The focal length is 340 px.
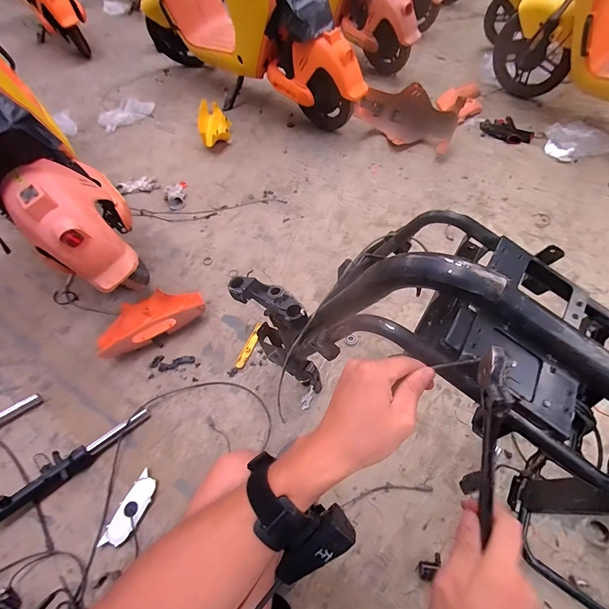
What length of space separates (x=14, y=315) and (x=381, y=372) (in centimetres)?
124.5

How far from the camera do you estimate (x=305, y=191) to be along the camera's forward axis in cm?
136.0

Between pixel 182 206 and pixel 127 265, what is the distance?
1.915ft

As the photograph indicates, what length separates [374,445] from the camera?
268 millimetres

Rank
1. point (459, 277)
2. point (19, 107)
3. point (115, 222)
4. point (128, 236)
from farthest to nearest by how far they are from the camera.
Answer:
point (128, 236) > point (115, 222) > point (19, 107) > point (459, 277)

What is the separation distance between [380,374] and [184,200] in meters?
1.304

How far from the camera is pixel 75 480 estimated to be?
2.483 feet

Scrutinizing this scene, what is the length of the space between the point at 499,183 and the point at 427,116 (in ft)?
1.654

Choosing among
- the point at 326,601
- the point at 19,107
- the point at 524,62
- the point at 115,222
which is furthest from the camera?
the point at 524,62

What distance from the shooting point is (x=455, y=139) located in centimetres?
153.8

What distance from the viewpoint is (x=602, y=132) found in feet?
4.588

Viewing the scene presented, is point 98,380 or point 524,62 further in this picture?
point 524,62

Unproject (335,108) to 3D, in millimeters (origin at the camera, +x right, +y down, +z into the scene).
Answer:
(144, -908, 1569)

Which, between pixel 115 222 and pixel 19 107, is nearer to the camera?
pixel 19 107

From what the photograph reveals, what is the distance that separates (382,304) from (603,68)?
4.393 feet

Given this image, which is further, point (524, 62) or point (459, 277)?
point (524, 62)

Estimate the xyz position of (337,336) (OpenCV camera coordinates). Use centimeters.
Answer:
(3.8, 3.7, 38.7)

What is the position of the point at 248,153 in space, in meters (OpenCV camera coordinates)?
(-0.261, -0.703, 1.570)

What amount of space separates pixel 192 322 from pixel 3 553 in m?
0.622

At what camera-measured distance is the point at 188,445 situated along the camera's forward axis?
79.3 cm

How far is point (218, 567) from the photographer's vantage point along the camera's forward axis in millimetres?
259

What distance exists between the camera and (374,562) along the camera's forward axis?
0.663m

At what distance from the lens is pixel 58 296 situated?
1092 millimetres
